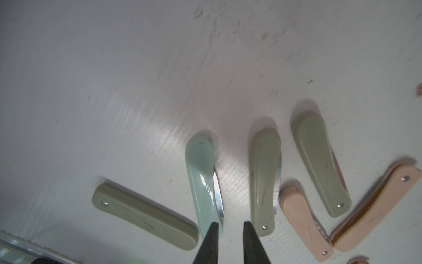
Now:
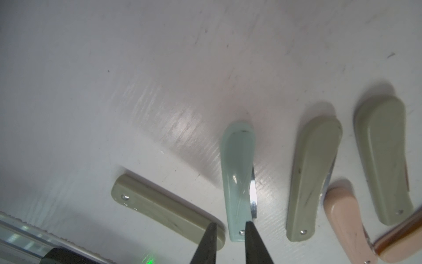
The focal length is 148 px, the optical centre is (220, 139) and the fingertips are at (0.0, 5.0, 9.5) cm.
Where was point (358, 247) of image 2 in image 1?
[313, 238]
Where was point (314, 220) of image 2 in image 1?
[273, 217]
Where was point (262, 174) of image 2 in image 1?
[224, 178]
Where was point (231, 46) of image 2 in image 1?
[187, 77]
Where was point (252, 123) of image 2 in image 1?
[211, 135]
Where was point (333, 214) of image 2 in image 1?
[286, 210]
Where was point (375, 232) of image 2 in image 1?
[328, 225]
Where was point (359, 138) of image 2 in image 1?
[298, 145]
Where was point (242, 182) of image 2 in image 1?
[207, 185]
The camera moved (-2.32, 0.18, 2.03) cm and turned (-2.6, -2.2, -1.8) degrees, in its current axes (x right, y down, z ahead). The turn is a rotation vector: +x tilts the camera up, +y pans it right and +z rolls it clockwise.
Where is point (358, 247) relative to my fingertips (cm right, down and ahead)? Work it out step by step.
Same point in image 1: (313, 238)
Lens distortion: small
With the camera's turn undone = (313, 238) rotated by (2.6, 2.2, 1.8) degrees = (315, 234)
Disparity in x = 315 − 358 = -43 px
Pixels from centre = 315 − 220 = 95 px
Depth = (focal length × move right − pixels from centre × move ahead) / disparity = (148 × (-2.32) − 95 × 2.03) / (-43) = (-343.36 − 192.85) / (-43) = -536.21 / (-43) = 12.5 cm
Right of the camera ≈ 11.7 cm
Down from the camera ≈ 8.6 cm
Offset = (right, down, depth) − fingertips = (11.7, 8.6, 12.5) − (0.0, 5.0, 9.5) = (11.7, 3.6, 3.0) cm
Between the fingers? no
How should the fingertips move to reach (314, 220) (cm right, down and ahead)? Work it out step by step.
Same point in image 1: (273, 217)
Lens distortion: small
With the camera's turn undone = (273, 217) rotated by (2.6, 2.2, 1.8) degrees = (276, 211)
Disparity in x = 276 − 314 = -38 px
Pixels from centre = 276 − 220 = 56 px
Depth = (focal length × move right − pixels from centre × move ahead) / disparity = (148 × (-2.32) − 56 × 2.03) / (-38) = (-343.36 − 113.68) / (-38) = -457.04 / (-38) = 12.0 cm
Right of the camera ≈ 7.6 cm
Down from the camera ≈ 6.2 cm
Offset = (right, down, depth) − fingertips = (7.6, 6.2, 12.0) − (0.0, 5.0, 9.5) = (7.6, 1.2, 2.5) cm
Between the fingers? no
